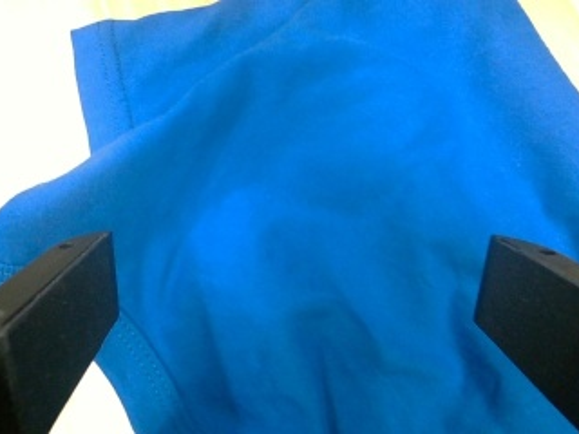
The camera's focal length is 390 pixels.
line length the surface at (256, 226) to the surface at (415, 192) ... 0.060 m
straight-line distance the surface at (33, 355) to the surface at (118, 22) ... 0.162 m
camera-to-surface at (33, 355) distance ... 0.059 m
the surface at (431, 301) z-depth ... 0.141 m
closest between the surface at (183, 387) and the surface at (118, 22) ... the surface at (183, 387)
